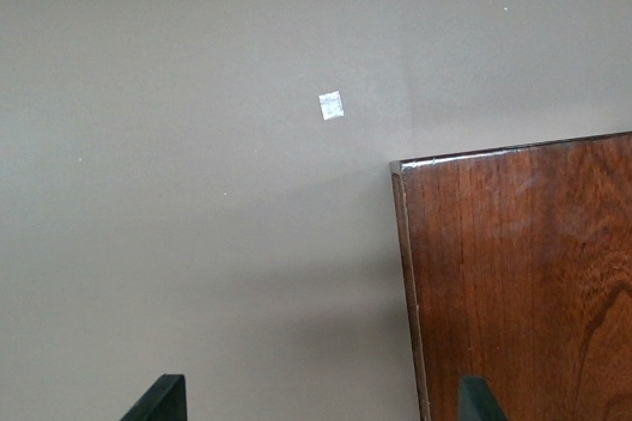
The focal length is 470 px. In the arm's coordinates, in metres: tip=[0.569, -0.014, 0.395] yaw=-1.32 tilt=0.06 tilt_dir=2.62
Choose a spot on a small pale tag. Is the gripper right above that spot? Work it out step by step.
Small pale tag: pixel (332, 107)
Going straight down, the gripper lands at: (359, 224)
Gap right in the picture ≈ -0.029 m
Gap up in the picture ≈ 0.141 m
Picture right, in the arm's axes = (cos(yaw), sin(yaw)) = (cos(-1.32), sin(-1.32)) = (0.248, -0.969)
Picture up, in the arm's axes = (-sin(yaw), cos(yaw)) = (0.969, 0.248)
Move = gap right × picture right + gap up × picture up = -0.029 × (0.248, -0.969) + 0.141 × (0.969, 0.248) = (0.129, 0.063) m
Goal = tip + move = (0.569, -0.014) + (0.129, 0.063) = (0.698, 0.049) m
Distance to move = √(0.129² + 0.063²) = 0.144 m
Lined up (within 0.02 m)? 0.144 ≥ 0.02, so no
